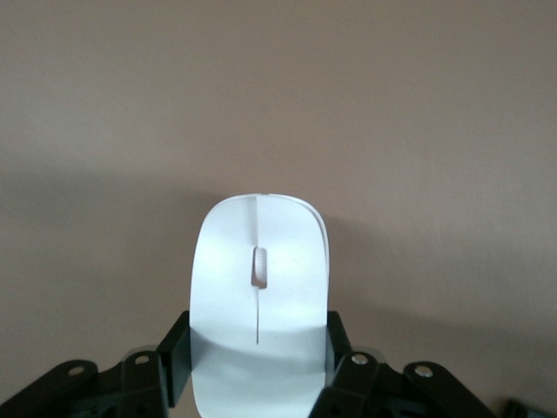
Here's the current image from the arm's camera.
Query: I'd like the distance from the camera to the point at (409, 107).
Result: 20 cm
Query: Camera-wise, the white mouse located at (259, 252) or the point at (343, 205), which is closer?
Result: the white mouse located at (259, 252)
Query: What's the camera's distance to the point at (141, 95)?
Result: 20 cm
